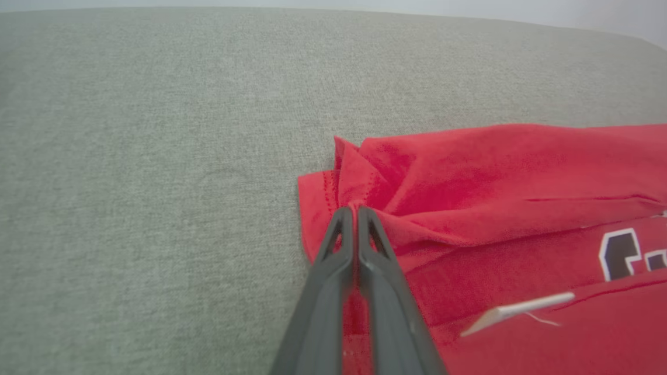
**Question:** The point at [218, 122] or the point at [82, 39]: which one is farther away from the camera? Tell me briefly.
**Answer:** The point at [82, 39], by depth.

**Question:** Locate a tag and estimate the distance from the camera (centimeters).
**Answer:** [518, 309], 11.1 cm

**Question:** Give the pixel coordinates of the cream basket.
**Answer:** I can't see the cream basket here.

